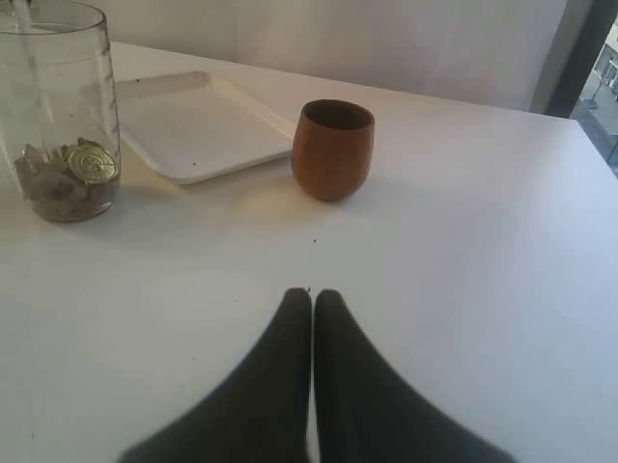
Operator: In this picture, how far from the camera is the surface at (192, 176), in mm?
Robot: 435 millimeters.
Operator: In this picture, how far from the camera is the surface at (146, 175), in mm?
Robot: 446 millimeters.
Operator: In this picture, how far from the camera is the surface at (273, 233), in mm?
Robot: 397 millimeters.
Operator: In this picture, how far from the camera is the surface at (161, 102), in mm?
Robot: 576 millimeters.
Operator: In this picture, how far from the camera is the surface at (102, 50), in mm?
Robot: 327 millimeters.
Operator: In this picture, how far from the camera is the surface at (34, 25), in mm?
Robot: 333 millimeters.
